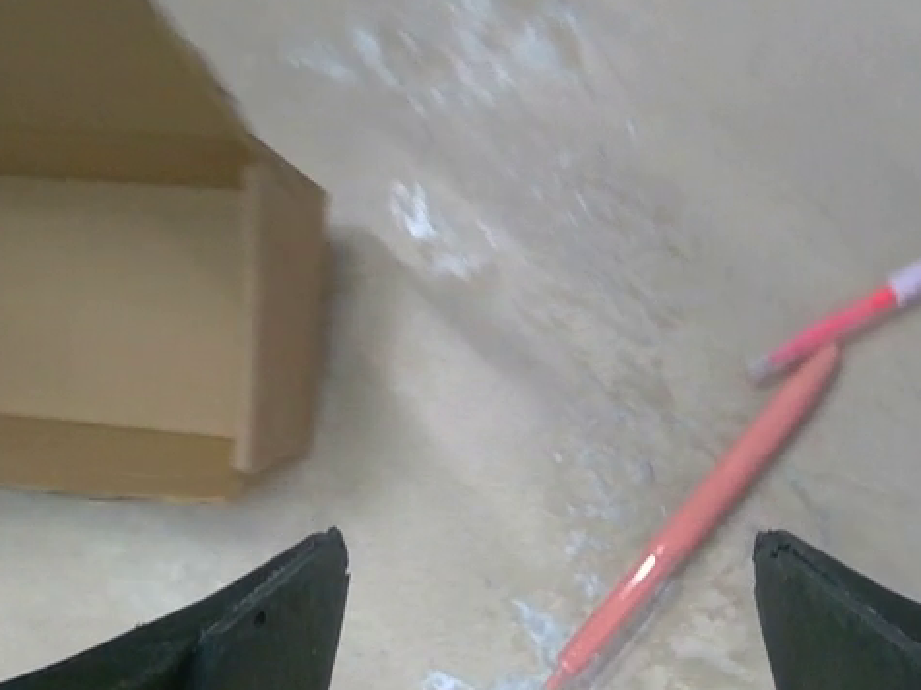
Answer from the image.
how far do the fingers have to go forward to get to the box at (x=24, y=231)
about 0.17 meters
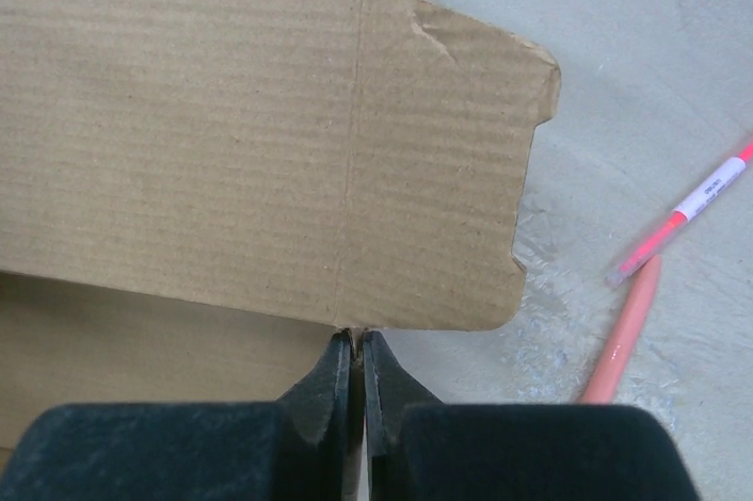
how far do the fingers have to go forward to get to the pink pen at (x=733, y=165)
about 0.12 meters
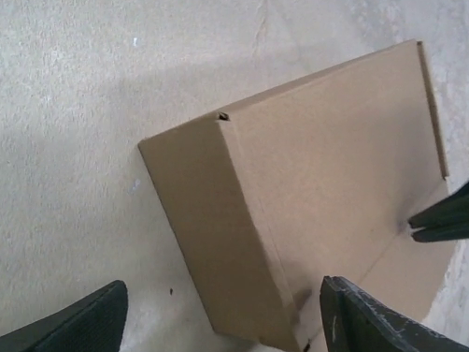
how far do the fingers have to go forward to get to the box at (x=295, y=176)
about 0.03 meters
